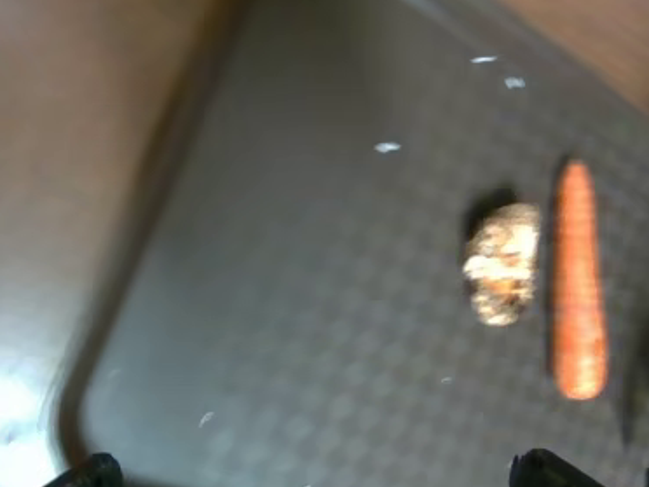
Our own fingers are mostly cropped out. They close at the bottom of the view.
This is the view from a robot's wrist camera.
Say whether the arm needs to shift left or right to align with the small brownish food scrap near (499, 264). Tell me briefly.
My answer: right.
Quick one: fingertip distance to the orange carrot near (578, 290)? Tell me briefly.
I estimate 270 mm.
